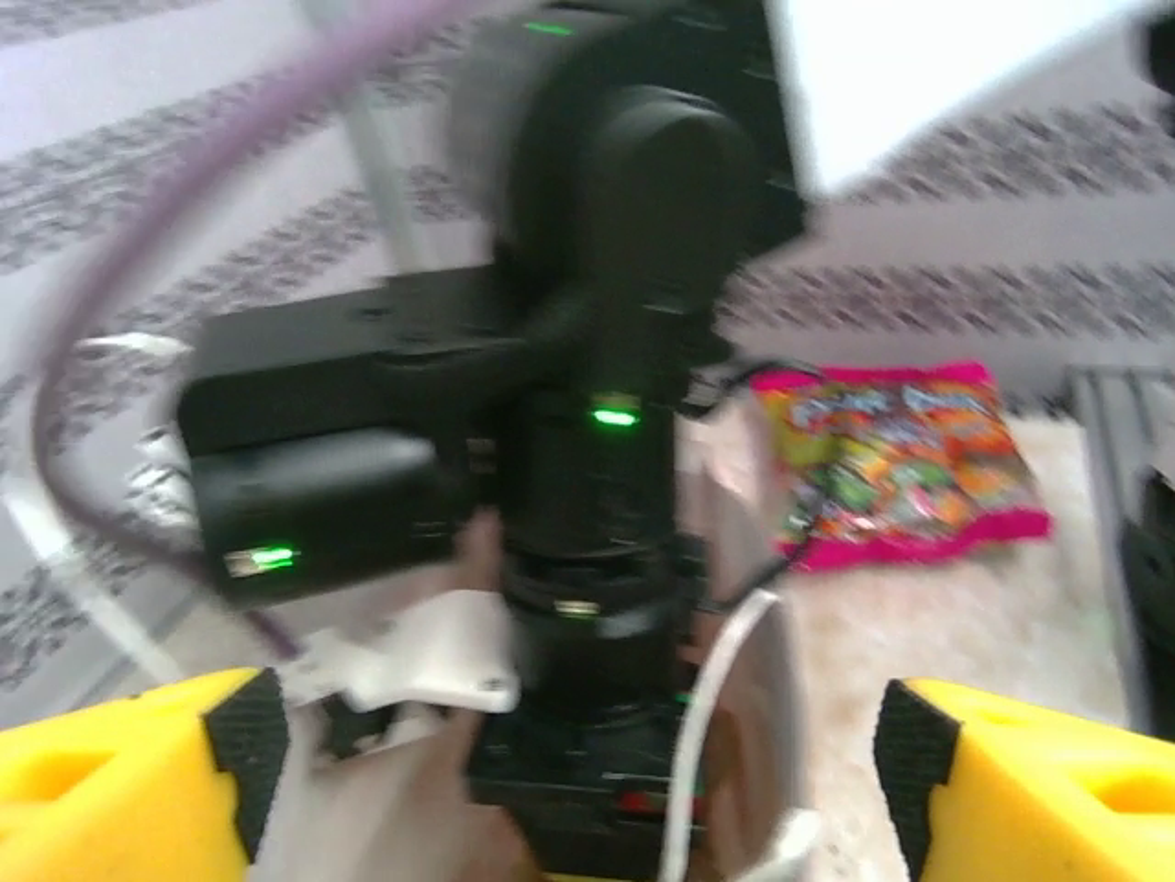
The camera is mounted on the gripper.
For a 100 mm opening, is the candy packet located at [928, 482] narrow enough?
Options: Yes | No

No

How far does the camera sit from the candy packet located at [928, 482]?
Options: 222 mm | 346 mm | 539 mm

539 mm

